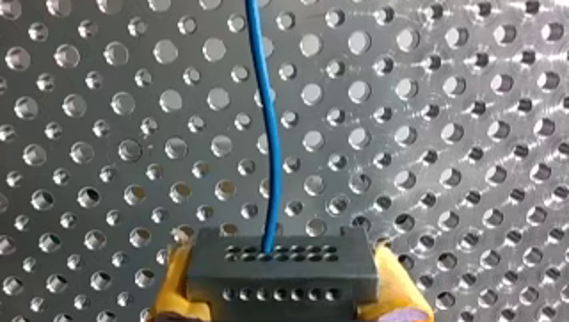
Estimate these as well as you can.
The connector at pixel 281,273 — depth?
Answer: 11.6 cm
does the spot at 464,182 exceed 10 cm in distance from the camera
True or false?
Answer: true
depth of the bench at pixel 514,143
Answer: 23.9 cm
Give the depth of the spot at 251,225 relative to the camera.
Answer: 24.1 cm
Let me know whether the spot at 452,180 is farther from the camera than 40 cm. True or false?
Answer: false
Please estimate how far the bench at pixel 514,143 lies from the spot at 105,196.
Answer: 18.2 cm
